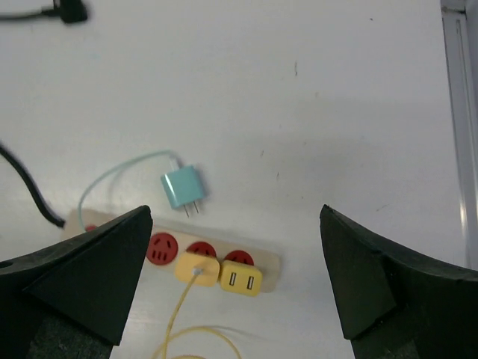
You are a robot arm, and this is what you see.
how far is the yellow plug at [240, 278] in front of gripper along the direction its pointing
Answer in cm.
=> Estimated 3 centimeters.
